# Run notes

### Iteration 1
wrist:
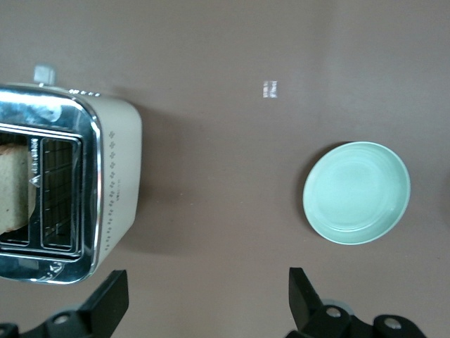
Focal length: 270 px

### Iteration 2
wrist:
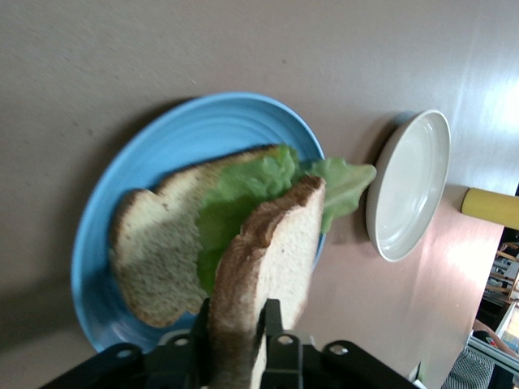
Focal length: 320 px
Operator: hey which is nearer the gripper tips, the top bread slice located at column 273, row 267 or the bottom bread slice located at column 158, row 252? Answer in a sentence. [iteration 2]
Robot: From the fingertips, the nearer of the top bread slice located at column 273, row 267 and the bottom bread slice located at column 158, row 252 is the top bread slice.
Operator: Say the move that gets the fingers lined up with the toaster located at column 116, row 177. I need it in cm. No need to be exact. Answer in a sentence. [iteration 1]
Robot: Along its own axes, the gripper should go toward the toaster located at column 116, row 177 by 14 centimeters to the left and 4 centimeters up.
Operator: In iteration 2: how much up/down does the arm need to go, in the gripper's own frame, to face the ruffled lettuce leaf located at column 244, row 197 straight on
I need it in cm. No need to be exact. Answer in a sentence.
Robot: The vertical component of the ruffled lettuce leaf located at column 244, row 197's offset from the gripper axis, in the wrist image, is 6 centimeters up.
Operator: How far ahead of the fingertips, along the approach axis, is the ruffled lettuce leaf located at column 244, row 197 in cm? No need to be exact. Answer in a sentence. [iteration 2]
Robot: The approach depth from the fingertips to the ruffled lettuce leaf located at column 244, row 197 is about 4 centimeters.
